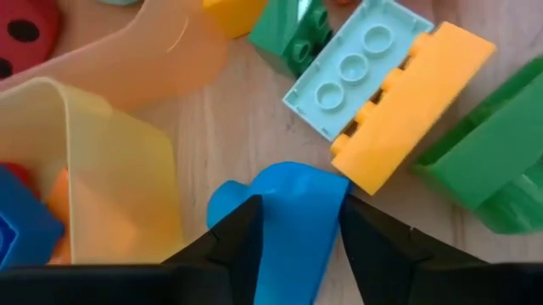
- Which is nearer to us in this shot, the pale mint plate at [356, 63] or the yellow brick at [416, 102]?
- When the pale mint plate at [356, 63] and the yellow brick at [416, 102] are compared by distance to the camera, the closer is the yellow brick.
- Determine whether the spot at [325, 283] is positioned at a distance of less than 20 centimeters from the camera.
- Yes
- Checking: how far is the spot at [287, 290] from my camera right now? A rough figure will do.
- The range from the camera to the spot at [287, 290] is 10 centimeters.
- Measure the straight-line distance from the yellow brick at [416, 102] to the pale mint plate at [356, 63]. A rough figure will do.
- Going straight from the yellow brick at [416, 102] to the pale mint plate at [356, 63] covers 3 centimeters.
